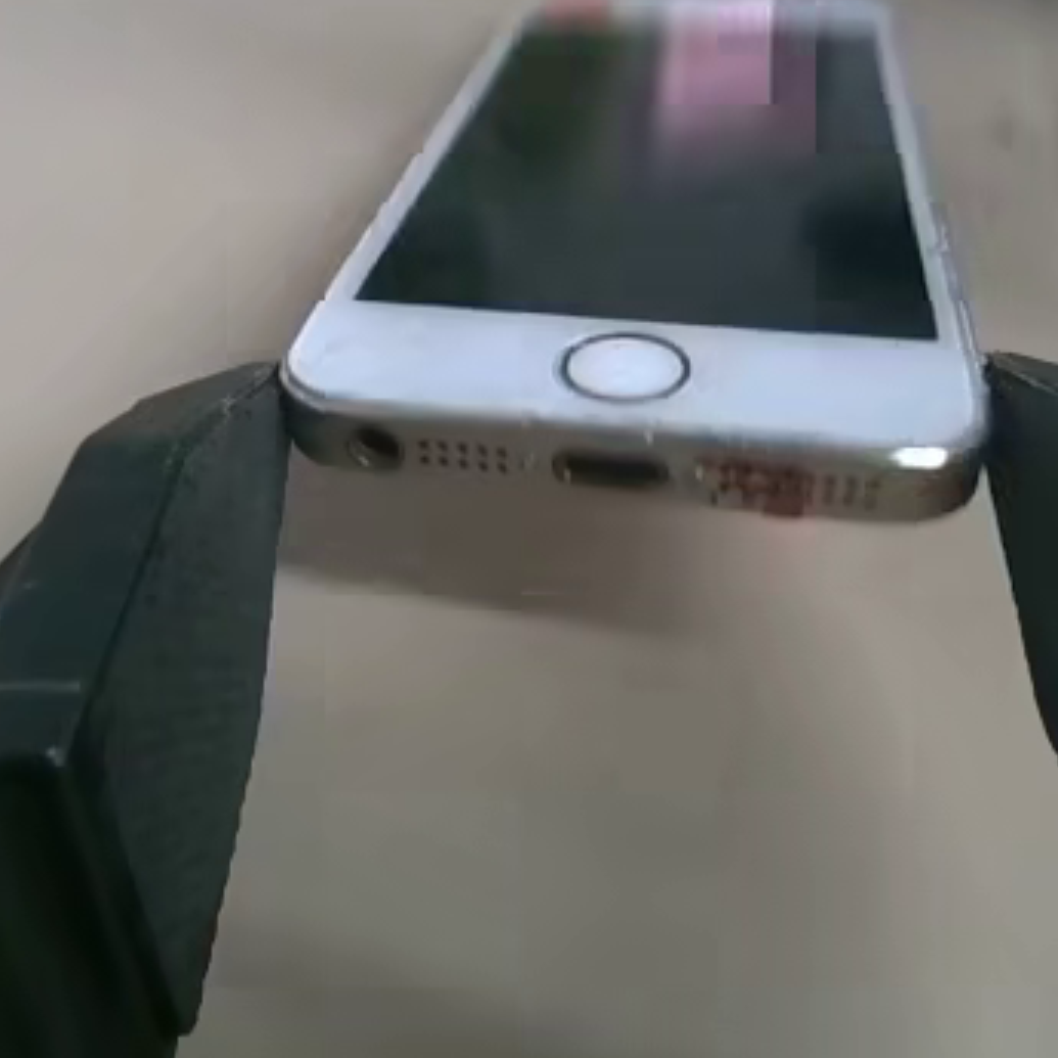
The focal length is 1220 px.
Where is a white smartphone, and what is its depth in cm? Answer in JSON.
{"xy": [654, 271], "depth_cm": 11.6}
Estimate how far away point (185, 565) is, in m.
0.073
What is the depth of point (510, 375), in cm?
10.1
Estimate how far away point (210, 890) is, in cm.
7.3
